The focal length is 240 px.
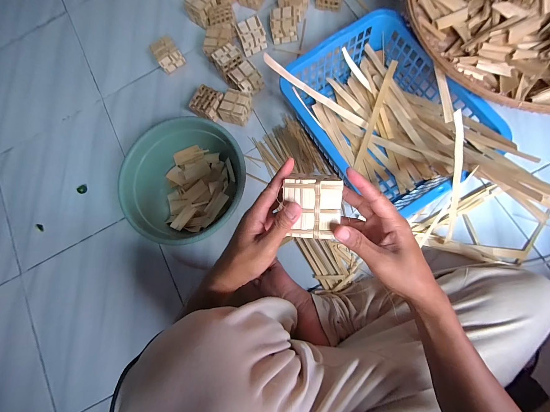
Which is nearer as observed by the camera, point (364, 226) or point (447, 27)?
point (364, 226)

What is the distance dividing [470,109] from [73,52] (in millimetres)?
1107

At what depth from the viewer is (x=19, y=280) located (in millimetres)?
689

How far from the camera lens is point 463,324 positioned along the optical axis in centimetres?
42.0

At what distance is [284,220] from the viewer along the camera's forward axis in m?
0.281

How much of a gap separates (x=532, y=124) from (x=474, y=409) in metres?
0.690

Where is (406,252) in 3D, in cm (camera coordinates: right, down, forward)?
(14.9, 5.3, 27.3)

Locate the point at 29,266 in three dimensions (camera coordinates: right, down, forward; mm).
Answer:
(-711, 175, 695)

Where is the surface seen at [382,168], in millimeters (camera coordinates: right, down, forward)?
(269, -95, 603)

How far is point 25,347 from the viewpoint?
0.644 meters

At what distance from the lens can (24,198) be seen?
0.725 meters

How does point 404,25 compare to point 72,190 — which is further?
point 72,190

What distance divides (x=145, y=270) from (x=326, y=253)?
482 millimetres

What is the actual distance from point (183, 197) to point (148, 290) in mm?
262

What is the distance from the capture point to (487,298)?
0.424 meters

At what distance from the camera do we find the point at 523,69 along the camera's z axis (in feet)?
1.579

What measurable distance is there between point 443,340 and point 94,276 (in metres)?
0.794

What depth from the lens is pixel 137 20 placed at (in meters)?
0.757

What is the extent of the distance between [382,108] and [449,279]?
417 mm

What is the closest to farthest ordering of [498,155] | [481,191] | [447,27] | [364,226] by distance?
1. [364,226]
2. [498,155]
3. [447,27]
4. [481,191]

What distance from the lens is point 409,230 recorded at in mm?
282

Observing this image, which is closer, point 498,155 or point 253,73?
point 498,155

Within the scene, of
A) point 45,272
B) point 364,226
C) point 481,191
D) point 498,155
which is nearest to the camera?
point 364,226
